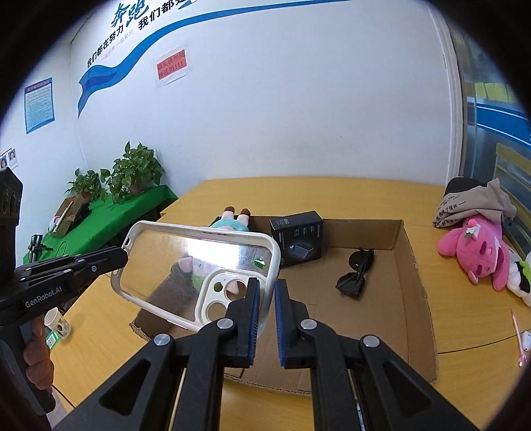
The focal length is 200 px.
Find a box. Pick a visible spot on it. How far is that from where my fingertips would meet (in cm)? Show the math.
Where the fingertips would meet: at (268, 283), depth ~ 12.9 cm
Box: at (297, 234), depth ~ 38.4 cm
Forward = object depth - fingertip depth = 38.4 - 12.9 = 25.5 cm
Right of the fingertips ~ 5.7 cm
Down from the fingertips ~ -2.4 cm
Total distance = sqrt(forward**2 + right**2 + down**2) = sqrt(25.5**2 + 5.7**2 + (-2.4)**2) = 26.2 cm
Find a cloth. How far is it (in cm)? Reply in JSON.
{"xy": [108, 219], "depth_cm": 91.6}
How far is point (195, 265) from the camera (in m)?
0.147
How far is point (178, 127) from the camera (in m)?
0.959
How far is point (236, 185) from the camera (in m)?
0.946
